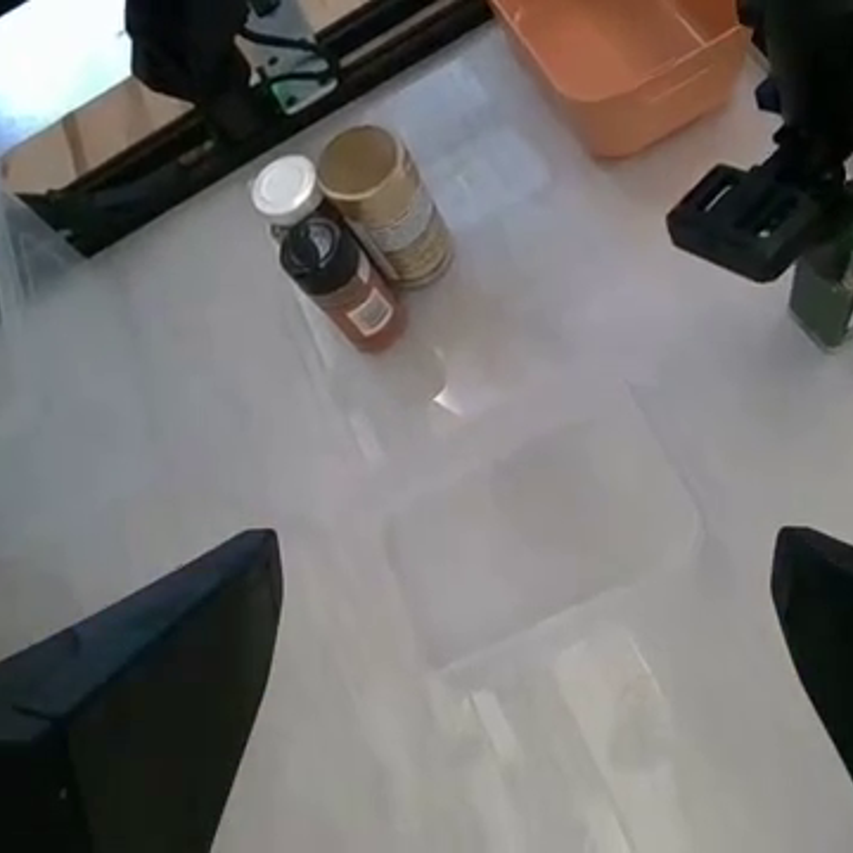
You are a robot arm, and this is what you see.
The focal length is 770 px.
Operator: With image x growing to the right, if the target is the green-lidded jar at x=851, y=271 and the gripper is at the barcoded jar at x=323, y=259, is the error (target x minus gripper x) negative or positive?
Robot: positive
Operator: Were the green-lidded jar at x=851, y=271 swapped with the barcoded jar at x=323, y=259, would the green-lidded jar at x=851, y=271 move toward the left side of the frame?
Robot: yes
